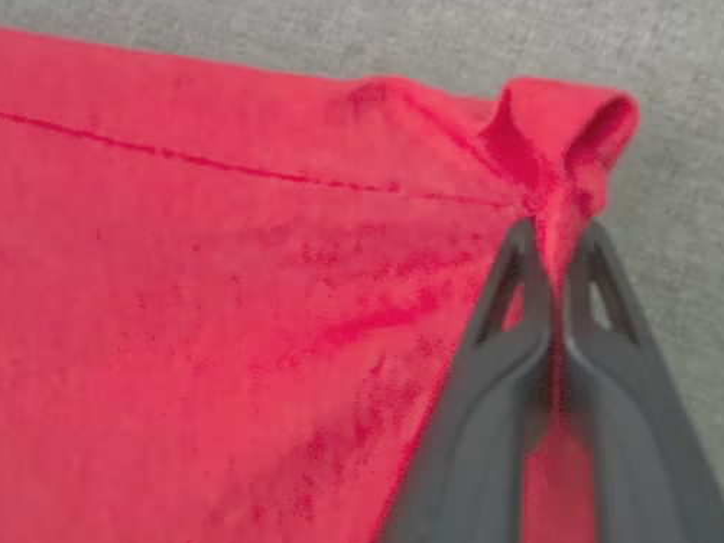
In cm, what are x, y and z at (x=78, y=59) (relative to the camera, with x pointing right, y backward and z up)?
(-6.9, -19.2, 5.3)

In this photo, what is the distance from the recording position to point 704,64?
137 mm

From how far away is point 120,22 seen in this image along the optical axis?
0.632 ft

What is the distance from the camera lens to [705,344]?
0.134 metres

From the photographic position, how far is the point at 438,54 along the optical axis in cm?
16.0

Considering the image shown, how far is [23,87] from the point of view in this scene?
0.647ft

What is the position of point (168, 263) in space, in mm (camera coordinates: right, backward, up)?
(-37, -152, 2)

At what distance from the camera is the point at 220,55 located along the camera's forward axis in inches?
7.12

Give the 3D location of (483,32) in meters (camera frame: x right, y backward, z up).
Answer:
(0.027, -0.156, 0.055)

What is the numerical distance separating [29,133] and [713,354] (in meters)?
0.167

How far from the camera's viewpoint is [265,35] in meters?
0.177

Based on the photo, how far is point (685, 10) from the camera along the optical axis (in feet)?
0.457

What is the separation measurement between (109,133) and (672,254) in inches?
5.24

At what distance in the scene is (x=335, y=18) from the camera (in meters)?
0.170
